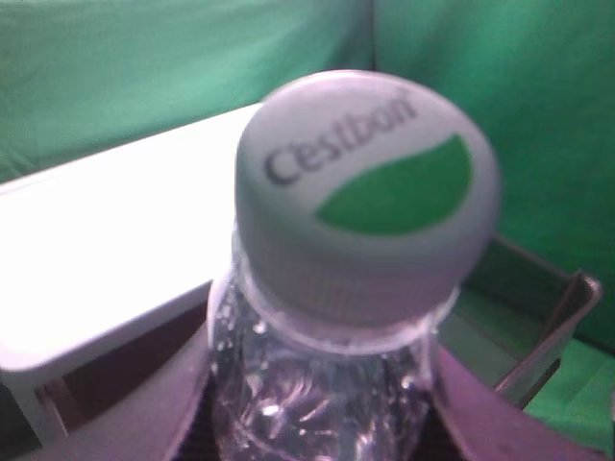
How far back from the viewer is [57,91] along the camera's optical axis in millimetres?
492

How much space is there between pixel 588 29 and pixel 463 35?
16.0 cm

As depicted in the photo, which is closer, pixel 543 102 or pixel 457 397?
pixel 457 397

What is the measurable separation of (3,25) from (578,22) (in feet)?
1.93

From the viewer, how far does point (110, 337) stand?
12.04 inches

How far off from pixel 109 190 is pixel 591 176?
1.780ft

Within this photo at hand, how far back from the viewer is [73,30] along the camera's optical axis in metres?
0.48

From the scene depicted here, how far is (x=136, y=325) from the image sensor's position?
315mm

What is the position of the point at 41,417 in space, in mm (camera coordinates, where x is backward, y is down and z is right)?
(-297, 126, -165)

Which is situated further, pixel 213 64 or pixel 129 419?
pixel 213 64

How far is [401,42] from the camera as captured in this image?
0.73 m

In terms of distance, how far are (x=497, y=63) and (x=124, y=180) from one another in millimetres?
479

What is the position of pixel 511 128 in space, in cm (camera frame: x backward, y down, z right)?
(-62.8, -11.5, 27.0)

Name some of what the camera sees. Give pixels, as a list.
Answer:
- drawer (538, 306)
- water bottle (331, 317)

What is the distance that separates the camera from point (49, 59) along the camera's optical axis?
47.6cm

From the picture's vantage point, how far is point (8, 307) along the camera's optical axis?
321mm

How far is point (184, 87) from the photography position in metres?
0.58

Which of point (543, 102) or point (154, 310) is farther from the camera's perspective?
point (543, 102)
